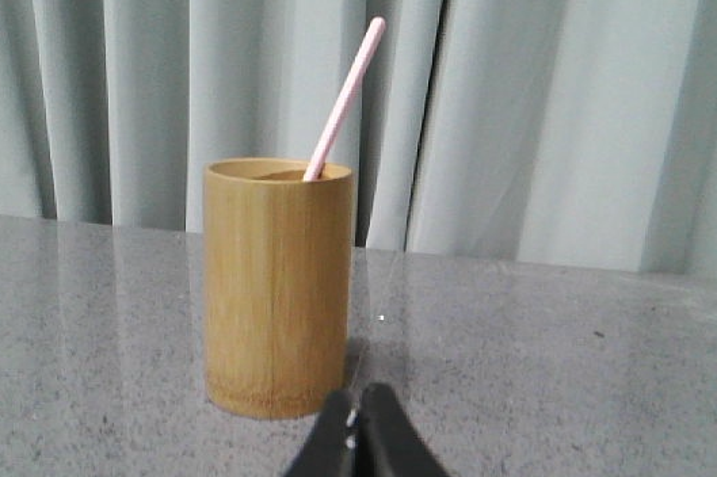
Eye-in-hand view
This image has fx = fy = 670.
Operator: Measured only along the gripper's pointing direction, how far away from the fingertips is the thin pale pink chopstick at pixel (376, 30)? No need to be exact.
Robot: Approximately 31 cm
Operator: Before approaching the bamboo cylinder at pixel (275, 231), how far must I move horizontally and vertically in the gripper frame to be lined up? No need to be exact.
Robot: 4 cm left / 3 cm down
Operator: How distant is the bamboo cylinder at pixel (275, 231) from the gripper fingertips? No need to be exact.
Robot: Approximately 21 cm
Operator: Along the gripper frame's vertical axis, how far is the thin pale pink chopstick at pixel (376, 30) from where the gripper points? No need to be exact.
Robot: 6 cm up
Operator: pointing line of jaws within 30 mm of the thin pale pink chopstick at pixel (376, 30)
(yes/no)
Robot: No
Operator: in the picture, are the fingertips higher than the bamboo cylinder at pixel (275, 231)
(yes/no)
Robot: No
